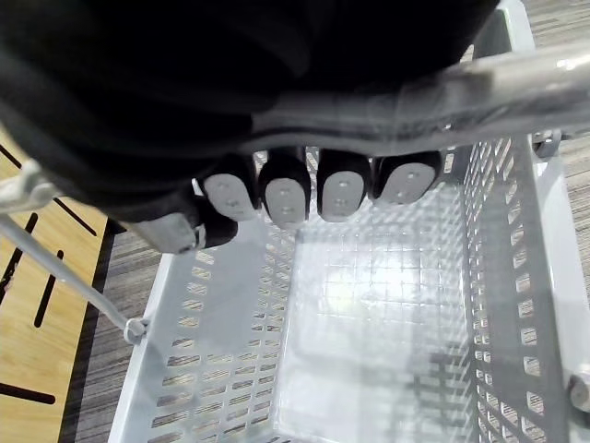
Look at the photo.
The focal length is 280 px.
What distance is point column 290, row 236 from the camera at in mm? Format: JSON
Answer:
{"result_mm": 377}
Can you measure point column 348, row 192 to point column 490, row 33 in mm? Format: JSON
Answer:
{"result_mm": 200}
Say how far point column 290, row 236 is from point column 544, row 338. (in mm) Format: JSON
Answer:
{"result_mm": 282}
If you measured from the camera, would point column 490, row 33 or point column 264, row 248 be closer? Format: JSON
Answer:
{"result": "point column 490, row 33"}
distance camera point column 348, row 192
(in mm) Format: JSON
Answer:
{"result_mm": 85}
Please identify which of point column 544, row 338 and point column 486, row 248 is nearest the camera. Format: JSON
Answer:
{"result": "point column 544, row 338"}
